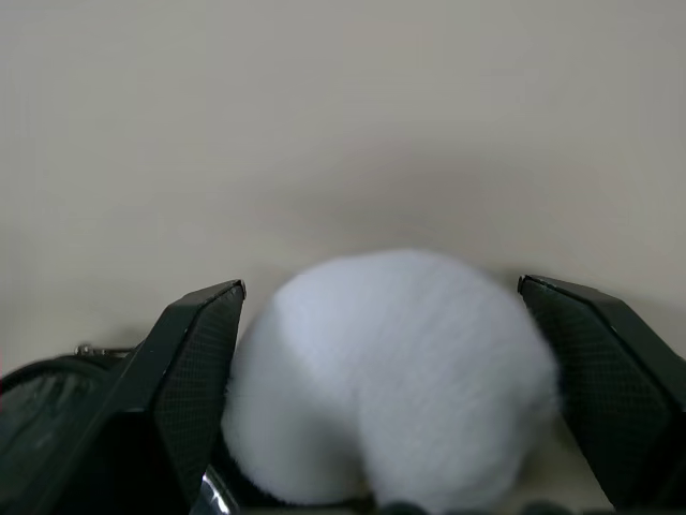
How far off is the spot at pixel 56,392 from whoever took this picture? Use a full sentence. From where the picture was taken, the spot at pixel 56,392 is about 0.094 m away.
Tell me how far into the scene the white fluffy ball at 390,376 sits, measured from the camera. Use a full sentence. The distance between the lens and the white fluffy ball at 390,376 is 0.069 m.
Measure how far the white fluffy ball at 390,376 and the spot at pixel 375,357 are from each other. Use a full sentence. The spot at pixel 375,357 lies at a distance from the white fluffy ball at 390,376 of about 0.004 m.
